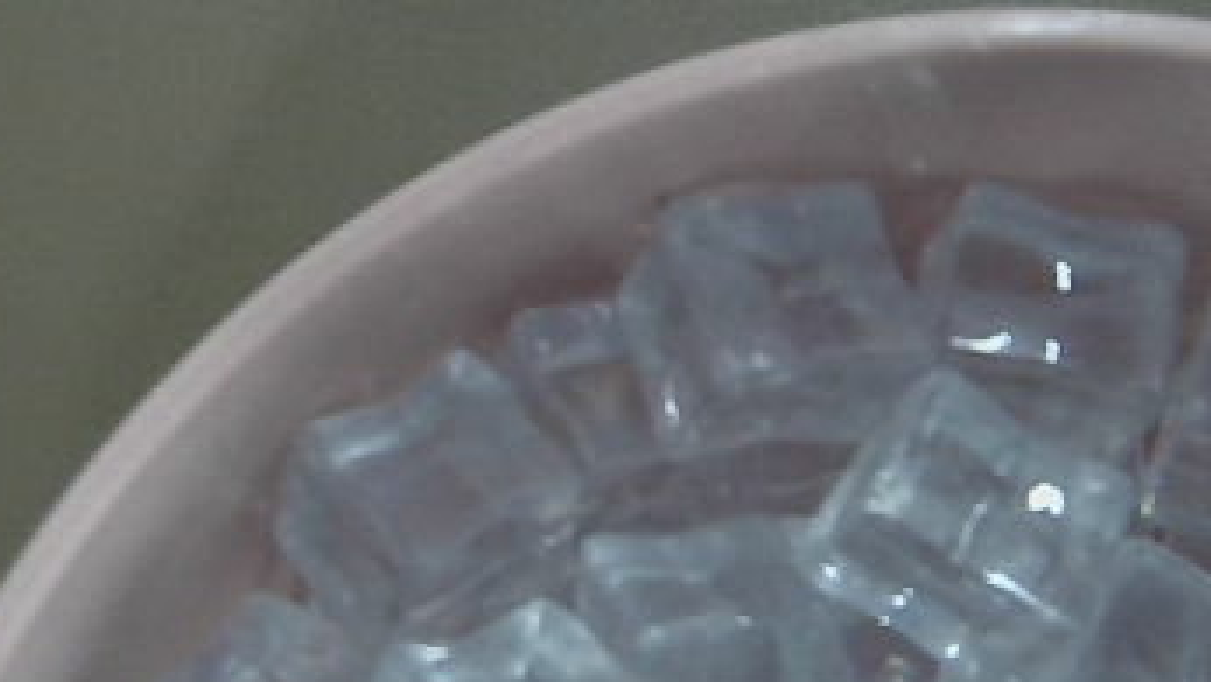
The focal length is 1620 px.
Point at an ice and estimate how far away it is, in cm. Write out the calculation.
Location: (1058, 302)
Edge pixels: (921, 289), (1173, 348)
Span in pixels = √((1173 - 921)² + (348 - 289)²) = 259 px
Actual span ≈ 2.6 cm
Depth = focal length · actual span / span in pixels = 1620 · 2.6 / 259 = 16.3 cm
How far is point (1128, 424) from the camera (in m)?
0.165
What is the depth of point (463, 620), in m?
0.167
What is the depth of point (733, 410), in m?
0.168
